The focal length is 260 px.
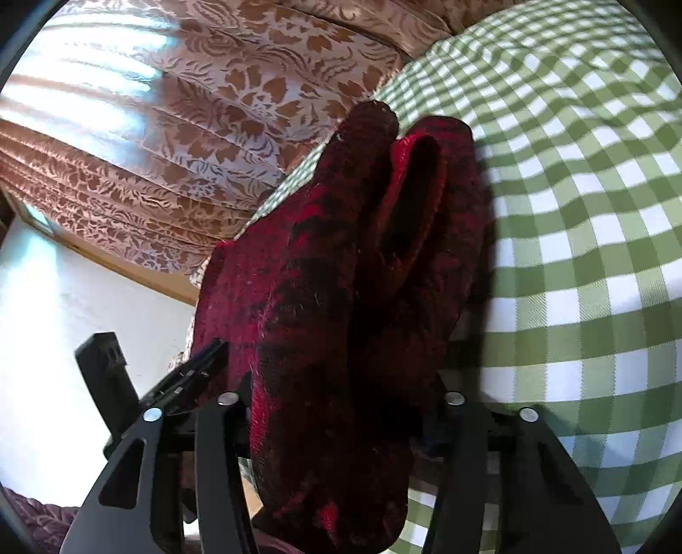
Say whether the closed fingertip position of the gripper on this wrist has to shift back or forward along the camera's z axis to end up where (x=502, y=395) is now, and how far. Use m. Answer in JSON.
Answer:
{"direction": "back", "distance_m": 0.040}

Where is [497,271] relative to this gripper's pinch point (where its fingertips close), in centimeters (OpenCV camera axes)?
(7.3, -4.3, -1.9)

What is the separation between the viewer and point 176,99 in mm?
347

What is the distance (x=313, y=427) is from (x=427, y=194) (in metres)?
0.10

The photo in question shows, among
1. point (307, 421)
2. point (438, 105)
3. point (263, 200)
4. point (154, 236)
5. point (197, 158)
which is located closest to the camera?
point (307, 421)

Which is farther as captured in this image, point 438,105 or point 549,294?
point 438,105

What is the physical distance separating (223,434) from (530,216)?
0.503 ft

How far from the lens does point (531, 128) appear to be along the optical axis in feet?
0.38

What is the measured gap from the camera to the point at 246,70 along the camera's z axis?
0.32m

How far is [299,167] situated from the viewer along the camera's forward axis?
47.8 centimetres

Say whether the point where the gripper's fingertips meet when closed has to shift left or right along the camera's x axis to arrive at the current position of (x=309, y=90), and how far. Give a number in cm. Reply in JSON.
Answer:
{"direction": "left", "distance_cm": 5.9}

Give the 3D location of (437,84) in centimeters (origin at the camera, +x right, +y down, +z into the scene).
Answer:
(11.0, -22.9, 21.9)

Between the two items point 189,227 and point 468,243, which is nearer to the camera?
point 468,243

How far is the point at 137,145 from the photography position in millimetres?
396

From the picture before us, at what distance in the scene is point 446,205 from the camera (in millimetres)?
109

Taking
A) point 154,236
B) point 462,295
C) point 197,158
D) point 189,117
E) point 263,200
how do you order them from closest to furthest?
point 462,295 < point 189,117 < point 197,158 < point 263,200 < point 154,236

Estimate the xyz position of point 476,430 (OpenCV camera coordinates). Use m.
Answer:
(0.039, 0.042, 0.060)

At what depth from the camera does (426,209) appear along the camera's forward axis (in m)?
0.10

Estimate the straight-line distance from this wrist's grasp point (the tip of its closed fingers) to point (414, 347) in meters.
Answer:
0.05

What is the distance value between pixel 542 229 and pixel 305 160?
0.45 metres

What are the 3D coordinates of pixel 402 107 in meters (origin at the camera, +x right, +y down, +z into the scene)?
(0.075, -0.219, 0.262)

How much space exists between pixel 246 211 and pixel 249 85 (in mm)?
413

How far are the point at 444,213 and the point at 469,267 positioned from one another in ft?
0.09

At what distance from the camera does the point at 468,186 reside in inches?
4.41

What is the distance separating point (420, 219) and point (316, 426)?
0.08 metres

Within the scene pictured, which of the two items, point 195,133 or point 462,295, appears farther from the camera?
point 195,133

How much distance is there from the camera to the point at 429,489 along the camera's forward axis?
10.4 centimetres
